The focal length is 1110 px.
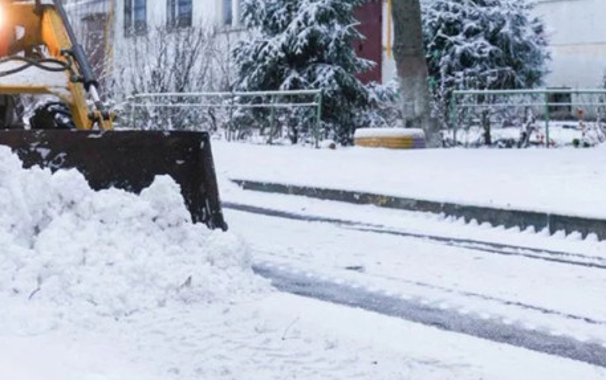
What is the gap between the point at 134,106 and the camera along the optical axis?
68.7 feet

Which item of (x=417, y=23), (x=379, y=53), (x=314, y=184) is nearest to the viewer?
(x=314, y=184)

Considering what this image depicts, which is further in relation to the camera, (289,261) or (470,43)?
(470,43)

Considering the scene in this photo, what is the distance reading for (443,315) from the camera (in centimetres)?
574

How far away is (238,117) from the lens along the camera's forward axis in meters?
18.2

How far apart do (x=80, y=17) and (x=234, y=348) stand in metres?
26.7

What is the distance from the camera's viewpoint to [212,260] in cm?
616

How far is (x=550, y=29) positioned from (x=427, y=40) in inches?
102

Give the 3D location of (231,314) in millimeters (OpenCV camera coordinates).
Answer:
(-352, 612, 5470)

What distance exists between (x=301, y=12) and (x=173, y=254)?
39.6 ft

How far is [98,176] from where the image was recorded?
21.5 ft

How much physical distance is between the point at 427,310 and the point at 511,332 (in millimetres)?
586

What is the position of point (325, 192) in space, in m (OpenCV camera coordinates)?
(0.23, 0.03, 11.33)

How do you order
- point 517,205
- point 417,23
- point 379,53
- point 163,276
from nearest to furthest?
1. point 163,276
2. point 517,205
3. point 417,23
4. point 379,53

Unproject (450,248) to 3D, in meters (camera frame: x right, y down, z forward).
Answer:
(1.07, 0.42, 8.11)

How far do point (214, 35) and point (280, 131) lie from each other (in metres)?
6.23

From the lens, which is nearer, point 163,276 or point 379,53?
point 163,276

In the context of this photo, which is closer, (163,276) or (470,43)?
(163,276)

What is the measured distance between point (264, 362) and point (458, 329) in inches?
47.1

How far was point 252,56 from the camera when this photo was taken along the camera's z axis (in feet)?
59.8

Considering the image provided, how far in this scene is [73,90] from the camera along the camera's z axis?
7.74 m

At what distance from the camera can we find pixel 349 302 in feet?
19.7

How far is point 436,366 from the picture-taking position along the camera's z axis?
15.4 feet
